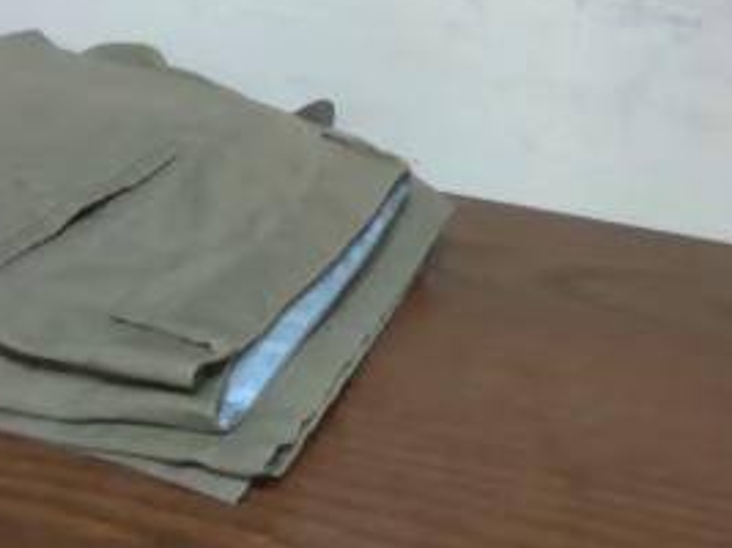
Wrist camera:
1. What's the distance from my viewpoint to the spot at pixel x=190, y=184?
Approximately 47.3 centimeters.
2. What's the camera-distance offset of the spot at pixel x=651, y=319 beyond the spot at pixel x=53, y=387?
The spot at pixel x=651, y=319 sits 11.9 centimeters further back.
3. Depth estimate for the spot at pixel x=697, y=141, please.
It's roughly 56.0 centimeters from the lens.
4. Is it the spot at pixel x=239, y=313 or the spot at pixel x=593, y=308 that's farther from the camera?
The spot at pixel x=593, y=308.
5. How far back from the lens is the spot at pixel x=390, y=31?
Estimated at 56.5 centimeters.
